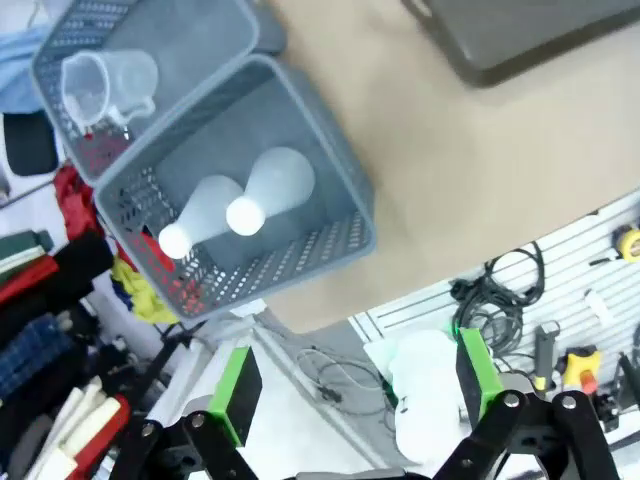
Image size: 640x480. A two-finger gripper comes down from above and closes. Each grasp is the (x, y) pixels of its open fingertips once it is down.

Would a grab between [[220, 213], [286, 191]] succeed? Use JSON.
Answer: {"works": true}

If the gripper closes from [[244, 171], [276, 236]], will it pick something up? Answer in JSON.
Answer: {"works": true}

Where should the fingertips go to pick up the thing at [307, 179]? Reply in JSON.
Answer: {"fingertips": [[241, 181], [280, 219]]}

